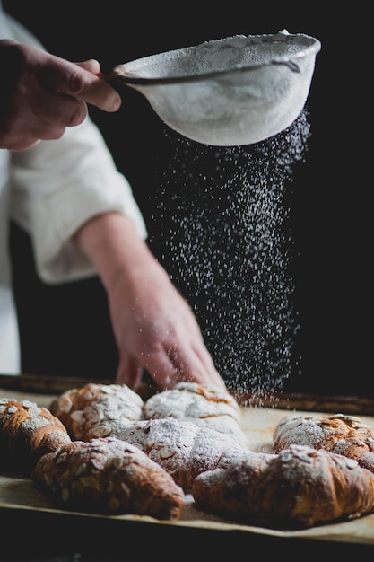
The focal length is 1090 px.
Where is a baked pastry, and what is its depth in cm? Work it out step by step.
Pixel: (108, 480)
Endpoints: (36, 466), (183, 495)
Size in the image = sqrt((183 - 36)^2 + (495 - 466)^2) = 150 px
Actual size ≈ 12.5 cm
Distance = focal length * actual size / size in the image = 1090 * 12.5 / 150 = 90.8 cm
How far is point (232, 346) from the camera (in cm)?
123.1
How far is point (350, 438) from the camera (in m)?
0.997
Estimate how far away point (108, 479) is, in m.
0.910
